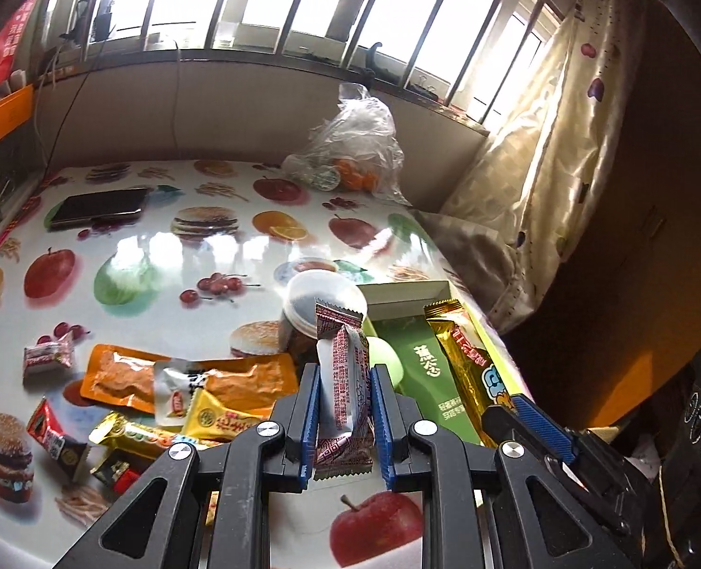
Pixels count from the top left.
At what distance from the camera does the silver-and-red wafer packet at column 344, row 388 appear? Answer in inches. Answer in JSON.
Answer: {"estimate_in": 4.0}
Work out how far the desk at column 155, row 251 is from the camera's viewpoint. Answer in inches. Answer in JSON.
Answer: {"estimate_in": 11.1}
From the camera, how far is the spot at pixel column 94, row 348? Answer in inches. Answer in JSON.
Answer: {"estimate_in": 7.0}
